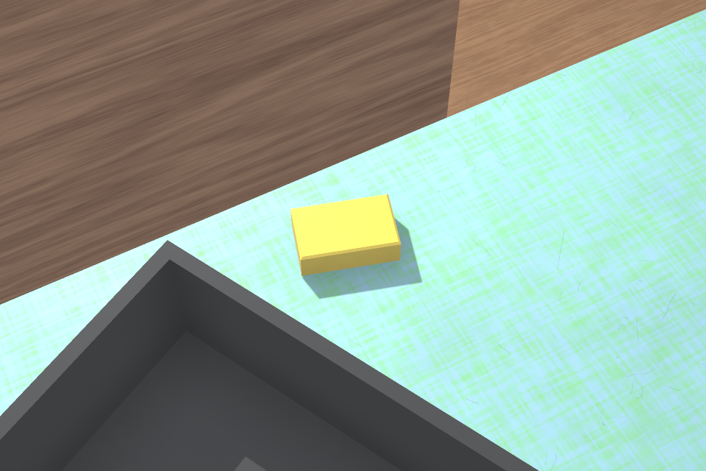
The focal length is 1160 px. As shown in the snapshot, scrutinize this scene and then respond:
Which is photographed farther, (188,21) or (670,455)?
(188,21)

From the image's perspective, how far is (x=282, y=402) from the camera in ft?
2.00

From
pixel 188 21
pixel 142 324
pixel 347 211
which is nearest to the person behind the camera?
pixel 142 324

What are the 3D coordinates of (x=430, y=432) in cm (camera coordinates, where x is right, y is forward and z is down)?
(3.6, 53.1, 9.0)

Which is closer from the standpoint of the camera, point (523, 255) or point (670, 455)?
point (670, 455)

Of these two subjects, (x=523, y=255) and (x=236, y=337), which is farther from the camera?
(x=523, y=255)

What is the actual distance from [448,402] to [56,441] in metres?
0.20

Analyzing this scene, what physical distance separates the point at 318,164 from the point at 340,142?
0.116ft

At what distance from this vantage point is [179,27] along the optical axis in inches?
39.37

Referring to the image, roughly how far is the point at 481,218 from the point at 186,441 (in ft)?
0.70

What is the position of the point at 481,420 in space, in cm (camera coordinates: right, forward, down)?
(6.7, 60.6, 9.7)

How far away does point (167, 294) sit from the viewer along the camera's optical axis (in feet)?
1.94

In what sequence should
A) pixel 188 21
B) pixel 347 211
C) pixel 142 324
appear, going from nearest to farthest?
pixel 142 324 → pixel 347 211 → pixel 188 21

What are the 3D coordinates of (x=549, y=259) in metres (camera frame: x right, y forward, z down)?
(0.113, 0.663, 0.014)

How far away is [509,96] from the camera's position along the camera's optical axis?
2.398ft

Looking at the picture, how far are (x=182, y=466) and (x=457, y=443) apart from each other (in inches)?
5.97

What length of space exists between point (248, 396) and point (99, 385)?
3.13 inches

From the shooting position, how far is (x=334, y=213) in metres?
0.66

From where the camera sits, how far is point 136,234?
1.20 meters

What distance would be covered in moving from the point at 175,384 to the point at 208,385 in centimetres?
1.8

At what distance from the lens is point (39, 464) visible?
0.56 m

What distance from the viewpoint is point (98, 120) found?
3.406 feet

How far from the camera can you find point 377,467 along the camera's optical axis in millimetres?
588
